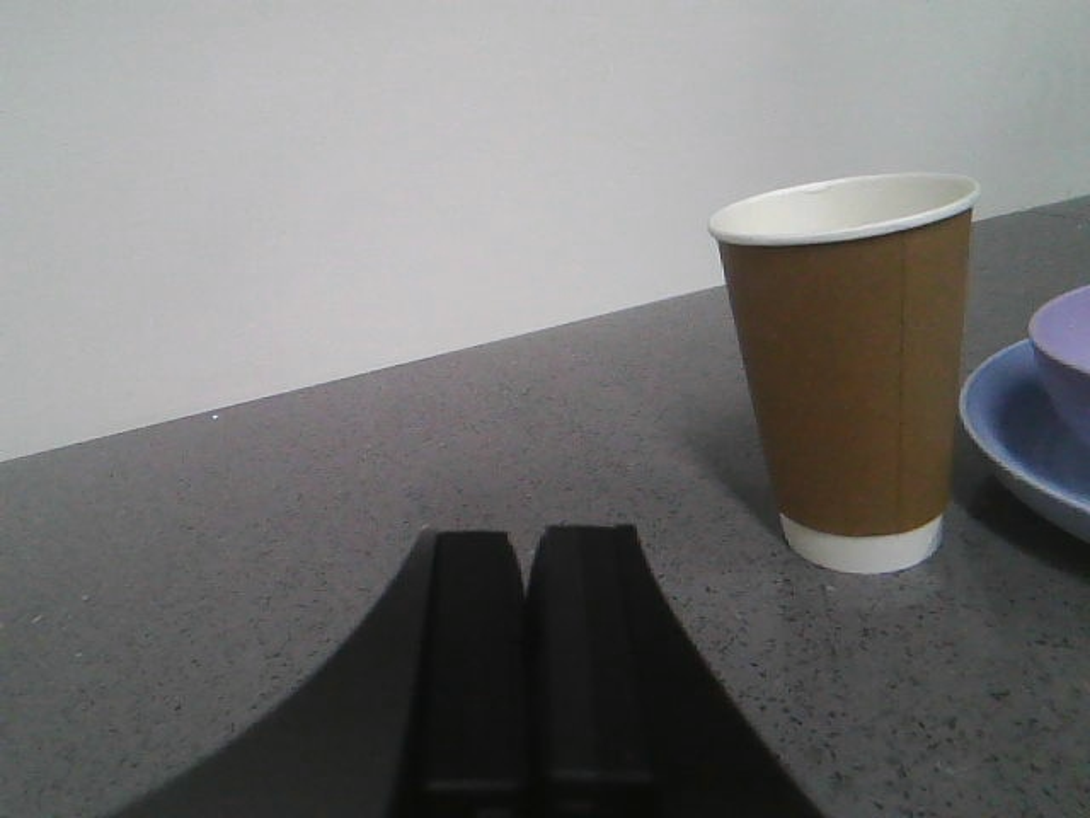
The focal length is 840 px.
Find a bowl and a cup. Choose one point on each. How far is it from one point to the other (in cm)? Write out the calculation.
Bowl: at (1061, 322), depth ≈ 34.7 cm
Cup: at (845, 271), depth ≈ 26.0 cm
Gap across the image ≈ 12.2 cm
Depth gap = 34.7 - 26.0 = 8.7 cm
Total distance = sqrt(gap across the image^2 + depth gap^2) = sqrt(12.2^2 + 8.7^2) = 15.0 cm
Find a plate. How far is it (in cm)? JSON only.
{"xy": [1034, 447], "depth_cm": 34.3}
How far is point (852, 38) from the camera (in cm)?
66.7
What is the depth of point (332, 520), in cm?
43.7
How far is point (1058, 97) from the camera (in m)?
0.71
